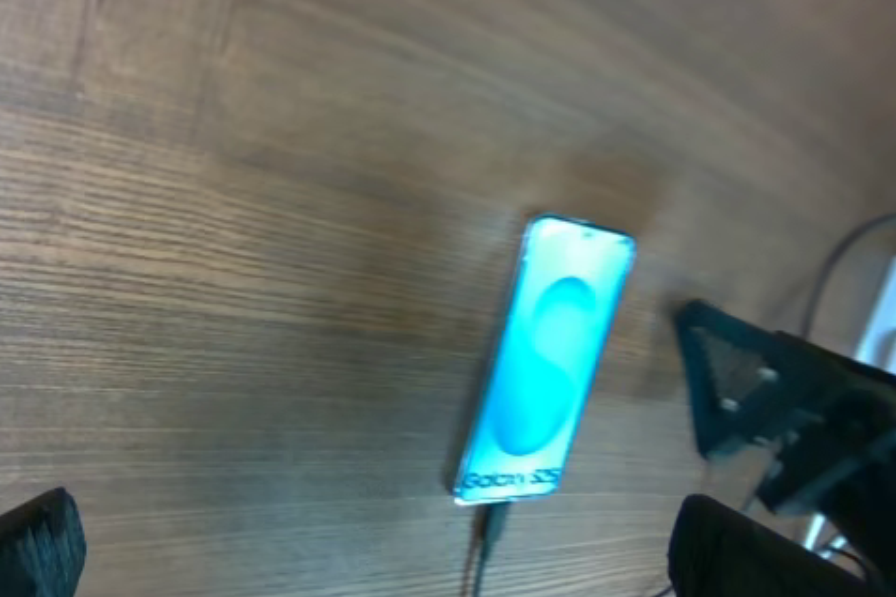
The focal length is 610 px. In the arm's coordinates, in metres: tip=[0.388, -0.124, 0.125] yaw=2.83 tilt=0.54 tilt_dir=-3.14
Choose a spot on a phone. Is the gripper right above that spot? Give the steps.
Phone: pixel (579, 254)
Spot straight below the gripper: (186, 303)
Offset right in the picture ~ 0.176 m
Offset up in the picture ~ 0.003 m
Picture right, in the arm's axes = (cos(yaw), sin(yaw)) = (cos(2.83), sin(2.83)) = (-0.952, 0.307)
Picture up, in the arm's axes = (-sin(yaw), cos(yaw)) = (-0.307, -0.952)
Move = offset right * picture right + offset up * picture up = 0.176 * (-0.952, 0.307) + 0.003 * (-0.307, -0.952) = (-0.168, 0.051) m
Target = tip + move = (0.388, -0.124) + (-0.168, 0.051) = (0.220, -0.073) m
Length of the move = sqrt((-0.168)**2 + 0.051**2) = 0.176 m
Lined up (within 0.02 m)? 0.176 >= 0.02, so no
